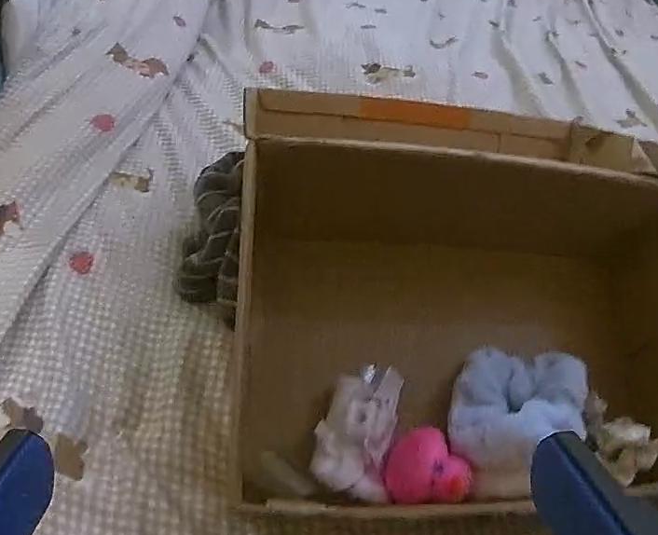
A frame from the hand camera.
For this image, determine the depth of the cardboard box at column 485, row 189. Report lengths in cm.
33.3 centimeters

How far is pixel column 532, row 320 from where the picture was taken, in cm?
38.5 centimeters

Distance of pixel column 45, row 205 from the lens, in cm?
45.5 centimeters

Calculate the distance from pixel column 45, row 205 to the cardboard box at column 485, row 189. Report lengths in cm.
36.1 centimeters

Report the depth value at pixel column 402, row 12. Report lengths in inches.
36.8 inches

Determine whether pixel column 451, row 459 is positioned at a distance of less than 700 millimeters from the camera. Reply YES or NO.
YES

